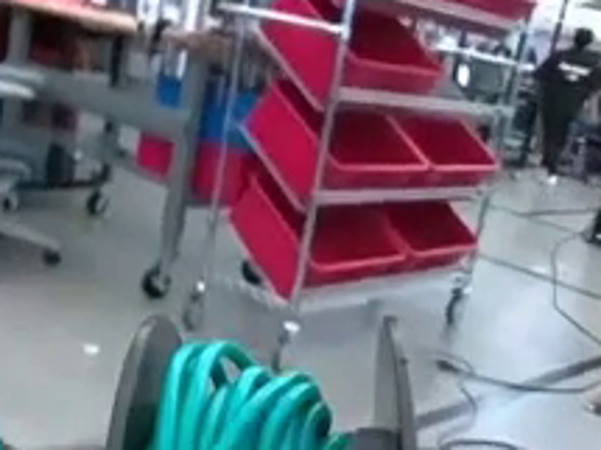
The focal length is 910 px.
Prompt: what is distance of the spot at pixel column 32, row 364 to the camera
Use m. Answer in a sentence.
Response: Seen from the camera, the spot at pixel column 32, row 364 lies at a depth of 2.69 m.

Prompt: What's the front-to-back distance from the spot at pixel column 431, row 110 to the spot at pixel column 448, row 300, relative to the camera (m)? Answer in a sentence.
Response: The difference in camera distance, the spot at pixel column 448, row 300 minus the spot at pixel column 431, row 110, is 0.66 m.

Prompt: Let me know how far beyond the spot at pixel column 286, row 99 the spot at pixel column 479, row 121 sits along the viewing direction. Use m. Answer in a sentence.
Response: The spot at pixel column 479, row 121 sits deeper in the scene than the spot at pixel column 286, row 99, by 0.70 m.

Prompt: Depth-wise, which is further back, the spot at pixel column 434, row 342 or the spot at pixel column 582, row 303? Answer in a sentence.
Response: Of the two, the spot at pixel column 434, row 342 and the spot at pixel column 582, row 303, the farther is the spot at pixel column 582, row 303.

